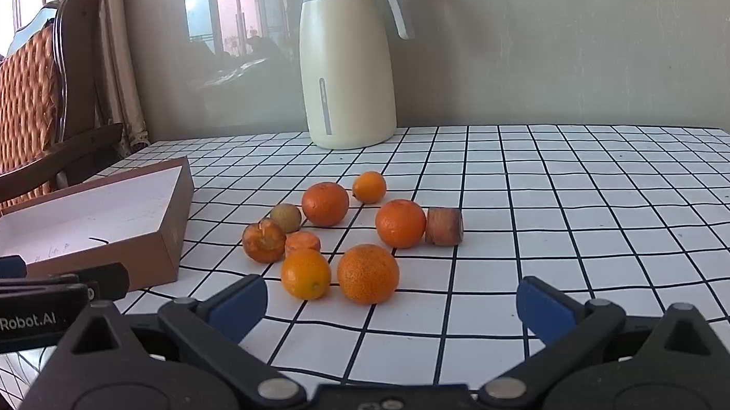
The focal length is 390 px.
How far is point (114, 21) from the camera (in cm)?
63.9
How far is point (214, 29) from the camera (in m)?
0.66
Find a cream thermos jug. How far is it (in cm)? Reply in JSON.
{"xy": [347, 54], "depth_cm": 49.3}
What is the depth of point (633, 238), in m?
0.27
